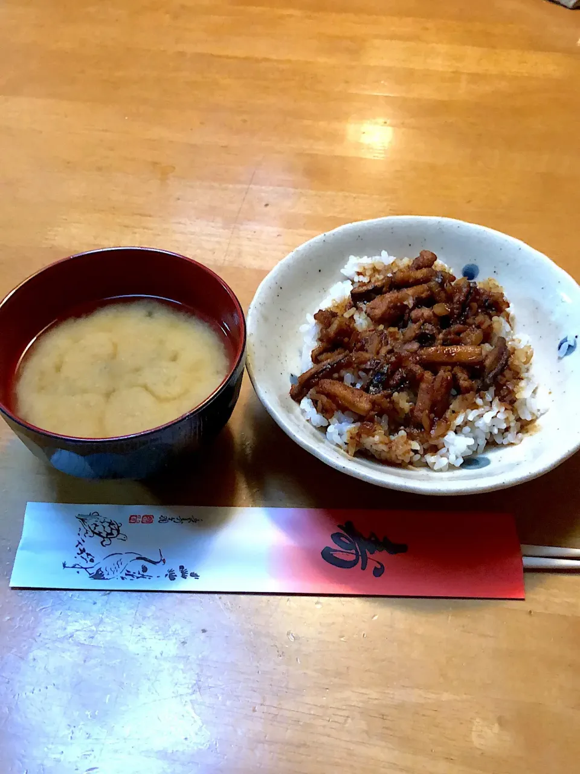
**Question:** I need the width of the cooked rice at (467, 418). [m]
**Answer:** 0.099 m

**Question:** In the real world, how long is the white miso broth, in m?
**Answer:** 0.083 m

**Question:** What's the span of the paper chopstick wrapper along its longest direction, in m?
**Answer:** 0.193 m

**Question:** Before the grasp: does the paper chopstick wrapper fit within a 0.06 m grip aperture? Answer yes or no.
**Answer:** yes

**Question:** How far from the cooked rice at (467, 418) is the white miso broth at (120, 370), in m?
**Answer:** 0.139 m

